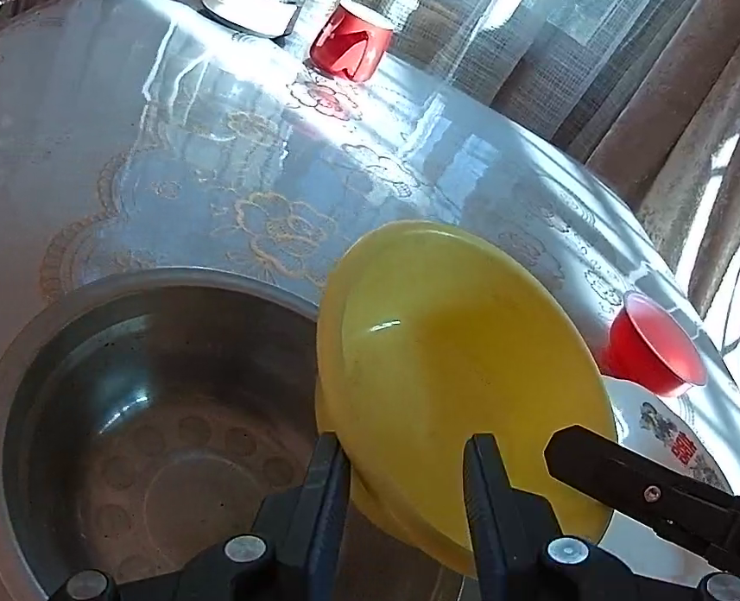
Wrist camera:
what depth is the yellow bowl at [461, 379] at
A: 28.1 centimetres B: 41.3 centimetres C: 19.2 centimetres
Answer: C
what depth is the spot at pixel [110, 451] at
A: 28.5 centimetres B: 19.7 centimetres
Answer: B
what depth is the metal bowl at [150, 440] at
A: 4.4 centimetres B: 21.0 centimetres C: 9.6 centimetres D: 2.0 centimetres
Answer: B
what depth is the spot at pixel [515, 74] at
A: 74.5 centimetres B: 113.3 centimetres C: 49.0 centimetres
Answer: B
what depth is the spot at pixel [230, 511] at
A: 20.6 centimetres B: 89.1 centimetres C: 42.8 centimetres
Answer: A
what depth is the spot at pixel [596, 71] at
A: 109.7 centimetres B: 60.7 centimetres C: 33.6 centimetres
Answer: A
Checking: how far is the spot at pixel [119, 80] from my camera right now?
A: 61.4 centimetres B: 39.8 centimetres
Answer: B
